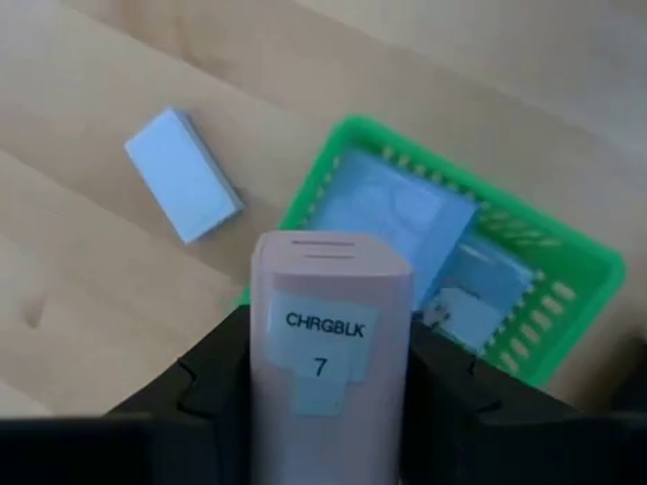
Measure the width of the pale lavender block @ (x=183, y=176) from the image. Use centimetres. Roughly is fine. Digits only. 4
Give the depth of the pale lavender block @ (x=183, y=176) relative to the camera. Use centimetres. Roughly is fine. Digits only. 23
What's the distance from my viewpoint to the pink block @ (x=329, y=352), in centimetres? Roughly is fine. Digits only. 7
